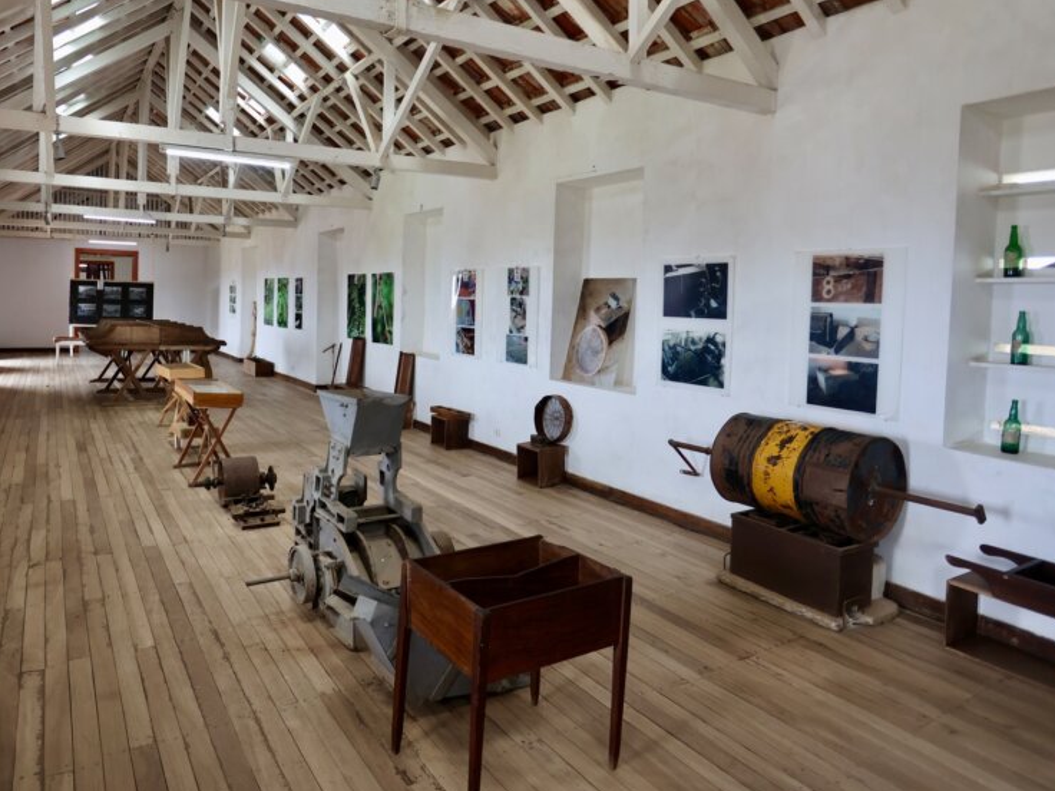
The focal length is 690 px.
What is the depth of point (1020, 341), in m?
3.96
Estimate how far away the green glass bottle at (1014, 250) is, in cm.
399.0
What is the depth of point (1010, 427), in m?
3.89
